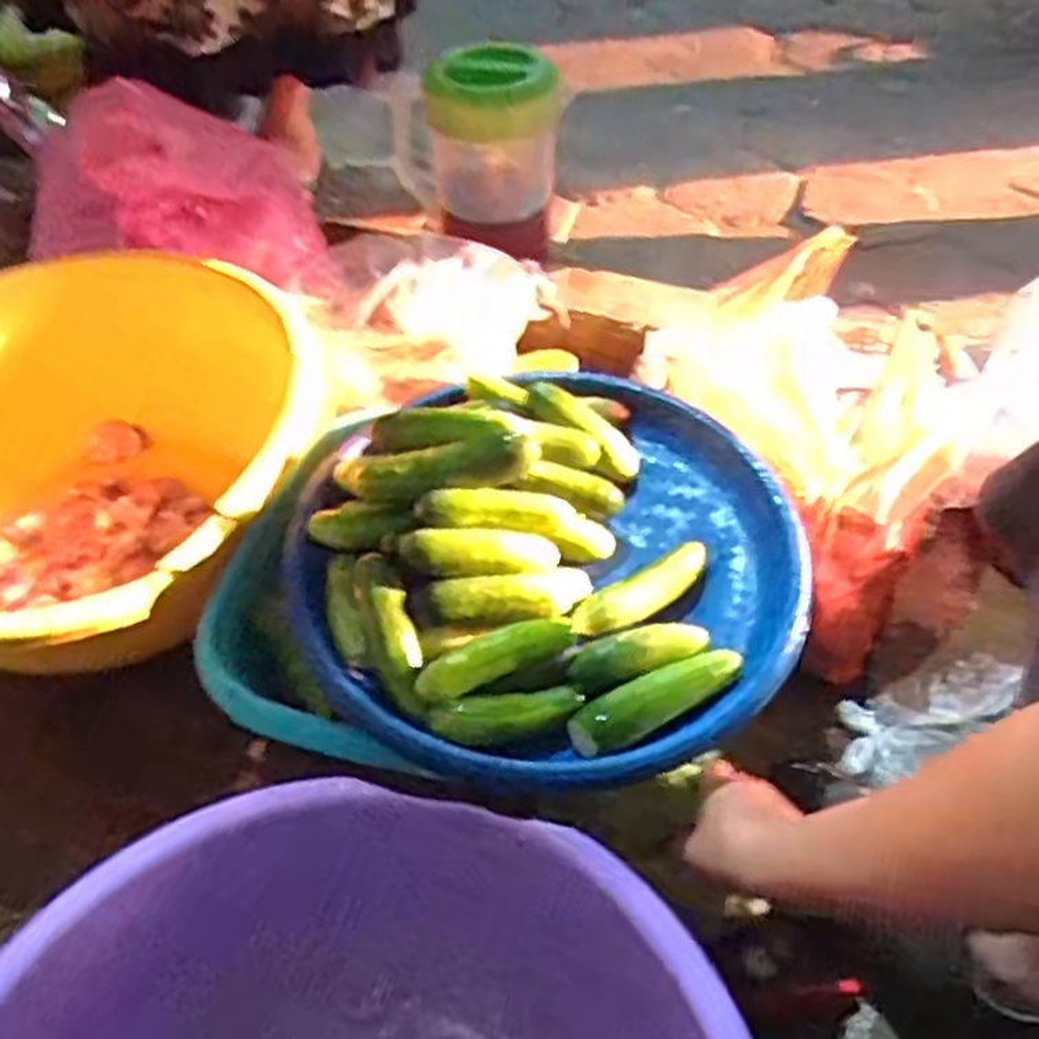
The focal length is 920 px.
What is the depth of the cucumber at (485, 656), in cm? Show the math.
Edge pixels: (414, 688), (571, 625)
True span ≈ 11.3 cm
Span in the image = √((571 − 414)² + (688 − 625)²) = 169 px
Distance from the camera = focal length × true span / span in the image = 920 × 11.3 / 169 = 61.5 cm
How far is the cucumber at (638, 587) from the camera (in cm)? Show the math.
Edge pixels: (572, 630), (706, 557)
True span ≈ 11.0 cm
Span in the image = √((706 − 572)² + (630 − 557)²) = 153 px
Distance from the camera = focal length × true span / span in the image = 920 × 11.0 / 153 = 66.1 cm
